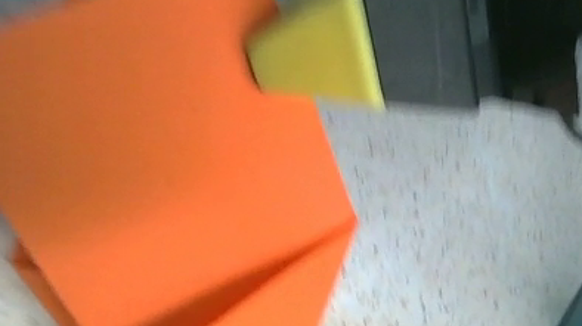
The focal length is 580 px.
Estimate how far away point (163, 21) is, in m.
0.16
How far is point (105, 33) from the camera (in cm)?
14.9
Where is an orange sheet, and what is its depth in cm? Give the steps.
Position in the image: (169, 192)
Opposite edges: (20, 270), (329, 149)
Size in pixels = √((329 - 20)² + (270 - 149)²) = 332 px
Physical size ≈ 10.3 cm
Depth = focal length · physical size / size in pixels = 580 · 10.3 / 332 = 18.0 cm
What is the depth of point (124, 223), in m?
0.16
